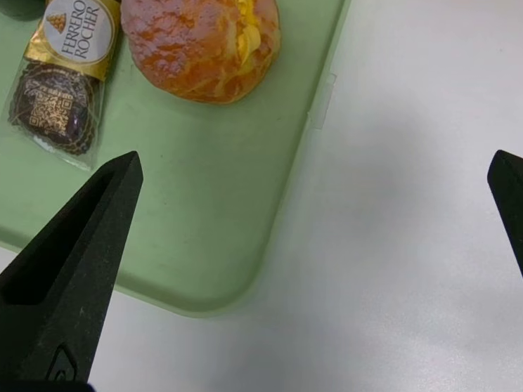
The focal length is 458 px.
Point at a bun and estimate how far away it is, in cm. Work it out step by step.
Location: (200, 21)
Edge pixels: (121, 22), (280, 22)
Size in pixels = 280 - 121 = 159 px
Real size ≈ 7.4 cm
Depth = focal length * real size / size in pixels = 458 * 7.4 / 159 = 21.3 cm
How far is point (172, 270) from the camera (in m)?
0.238
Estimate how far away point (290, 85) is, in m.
0.242
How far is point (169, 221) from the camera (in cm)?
24.2
